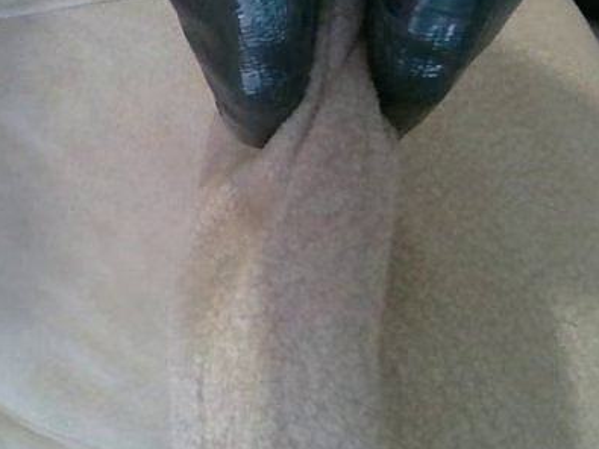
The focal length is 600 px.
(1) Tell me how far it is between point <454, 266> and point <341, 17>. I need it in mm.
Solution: About 44 mm apart.
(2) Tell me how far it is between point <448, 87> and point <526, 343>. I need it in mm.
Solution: About 46 mm apart.
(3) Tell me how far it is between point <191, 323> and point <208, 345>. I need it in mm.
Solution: About 5 mm apart.
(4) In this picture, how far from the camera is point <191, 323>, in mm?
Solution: That's 80 mm.
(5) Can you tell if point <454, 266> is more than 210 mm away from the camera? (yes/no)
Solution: no
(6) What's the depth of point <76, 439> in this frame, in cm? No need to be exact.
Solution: Maybe 39 cm.
